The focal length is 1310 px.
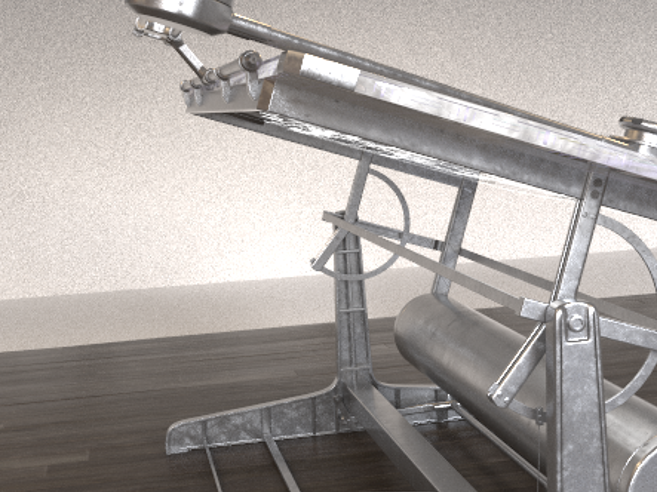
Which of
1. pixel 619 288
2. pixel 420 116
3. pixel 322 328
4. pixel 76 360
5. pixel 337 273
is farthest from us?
pixel 619 288

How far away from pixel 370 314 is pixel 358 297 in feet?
6.40

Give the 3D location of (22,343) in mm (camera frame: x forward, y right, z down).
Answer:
(5224, -1171, 376)

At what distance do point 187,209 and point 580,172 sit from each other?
5001 mm

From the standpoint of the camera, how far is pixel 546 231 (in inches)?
273

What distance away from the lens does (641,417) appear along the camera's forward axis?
1.94m

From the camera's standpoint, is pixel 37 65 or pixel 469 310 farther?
pixel 37 65

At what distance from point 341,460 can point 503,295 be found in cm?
147

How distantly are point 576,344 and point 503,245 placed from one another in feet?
17.3

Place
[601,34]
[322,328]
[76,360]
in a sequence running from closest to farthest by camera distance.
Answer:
[76,360], [322,328], [601,34]

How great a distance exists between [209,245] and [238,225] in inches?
6.7

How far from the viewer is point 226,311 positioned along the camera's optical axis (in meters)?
5.69

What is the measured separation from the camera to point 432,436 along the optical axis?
11.0 ft

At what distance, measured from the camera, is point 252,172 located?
6659 millimetres

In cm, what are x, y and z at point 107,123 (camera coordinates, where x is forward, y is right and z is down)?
(653, -106, -59)

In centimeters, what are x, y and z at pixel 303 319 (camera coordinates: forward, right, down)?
(537, -10, 30)

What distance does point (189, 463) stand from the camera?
10.7 feet

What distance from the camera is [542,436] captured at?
7.15 ft

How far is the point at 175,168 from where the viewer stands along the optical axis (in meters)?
6.60

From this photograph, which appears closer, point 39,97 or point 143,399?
point 143,399

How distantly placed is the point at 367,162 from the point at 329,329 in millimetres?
1817

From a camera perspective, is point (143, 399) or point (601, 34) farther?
point (601, 34)

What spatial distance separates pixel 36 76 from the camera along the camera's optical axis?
6.45 meters
